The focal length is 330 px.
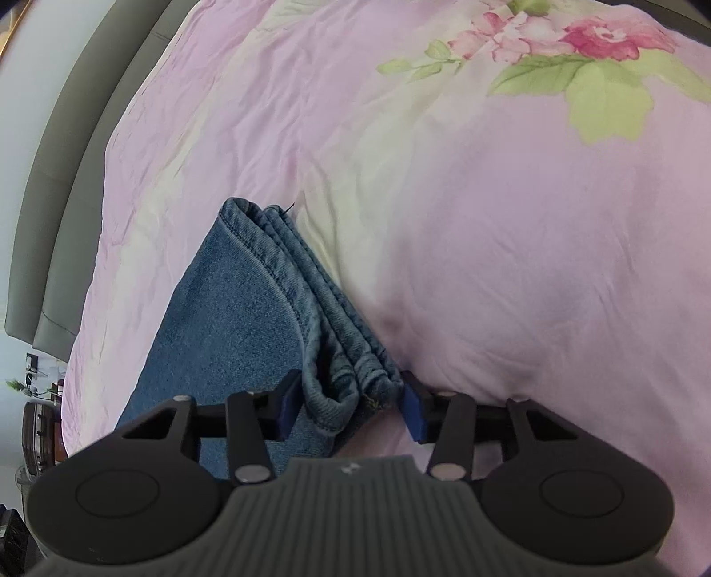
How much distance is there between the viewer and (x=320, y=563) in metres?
0.036

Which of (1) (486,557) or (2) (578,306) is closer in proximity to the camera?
(1) (486,557)

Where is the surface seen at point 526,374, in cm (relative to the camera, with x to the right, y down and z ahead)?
(5.7, 2.5, 10.0)

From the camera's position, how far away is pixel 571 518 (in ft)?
0.128

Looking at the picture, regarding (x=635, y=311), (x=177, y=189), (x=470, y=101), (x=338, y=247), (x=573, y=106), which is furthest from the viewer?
(x=177, y=189)

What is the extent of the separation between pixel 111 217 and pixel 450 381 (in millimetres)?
993

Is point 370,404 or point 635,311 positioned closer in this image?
point 635,311

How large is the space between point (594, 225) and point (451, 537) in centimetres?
10.0

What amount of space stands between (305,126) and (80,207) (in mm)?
1227

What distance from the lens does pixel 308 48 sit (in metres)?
0.277

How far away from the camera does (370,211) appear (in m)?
0.183

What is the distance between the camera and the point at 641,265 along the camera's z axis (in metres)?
0.074

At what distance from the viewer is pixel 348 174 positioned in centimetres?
19.9

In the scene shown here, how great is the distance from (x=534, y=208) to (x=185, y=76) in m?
0.797

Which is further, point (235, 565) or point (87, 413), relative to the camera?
point (87, 413)

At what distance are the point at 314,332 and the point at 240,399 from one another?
0.058 metres

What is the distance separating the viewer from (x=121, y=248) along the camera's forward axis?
637 mm

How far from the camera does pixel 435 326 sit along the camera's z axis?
5.23 inches

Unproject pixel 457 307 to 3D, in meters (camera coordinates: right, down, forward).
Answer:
(0.039, 0.003, 0.126)

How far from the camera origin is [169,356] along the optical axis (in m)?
0.236

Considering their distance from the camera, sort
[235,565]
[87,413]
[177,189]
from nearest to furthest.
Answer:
[235,565], [177,189], [87,413]

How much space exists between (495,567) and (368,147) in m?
0.207

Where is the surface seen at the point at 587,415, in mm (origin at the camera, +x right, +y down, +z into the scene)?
(72, 36, 81)
